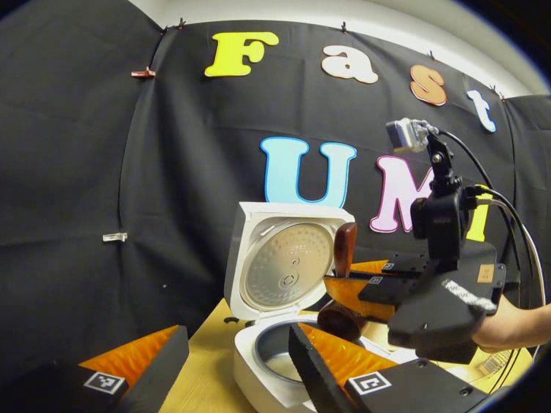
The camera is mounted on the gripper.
- the surface at (197,288)-the surface at (44,244) closer to camera: the surface at (44,244)
- direct distance the surface at (282,197)–the surface at (74,85): 82.9 cm
- the surface at (282,197) distance from lens: 79.4 cm
- the surface at (220,166) depth: 78.5 cm
- the surface at (155,59) rearward offset from the surface at (74,85): 30.8 cm
- 3D distance between the surface at (155,59) and the surface at (197,288): 112.4 cm
- the surface at (44,244) ↔ the surface at (220,166) distance: 64.7 cm
